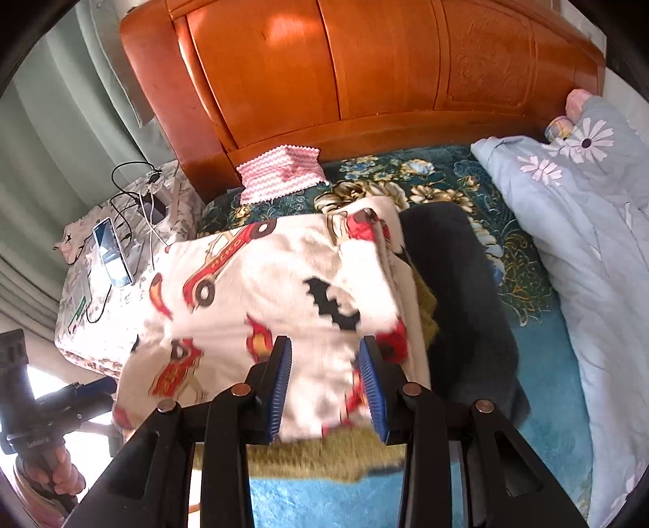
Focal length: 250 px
Q1. I need to know which of the spot at pixel <397, 353> and the spot at pixel <215, 292> is farther from the camera.
A1. the spot at pixel <215, 292>

Q2. Next: depth of the spot at pixel <331, 204> minus depth of the spot at pixel <224, 433>.
A2. 40.9 centimetres

Q3. Tell me: the spot at pixel <153, 327> or the spot at pixel <297, 148>, which is nearer the camera?
A3. the spot at pixel <153, 327>

Q4. Please give distance of the spot at pixel <297, 148> from the spot at pixel <224, 433>.
A4. 53.4 centimetres

Q5. Distance of the spot at pixel <210, 329> relative to the spot at pixel <153, 327>?
A5. 6.2 centimetres

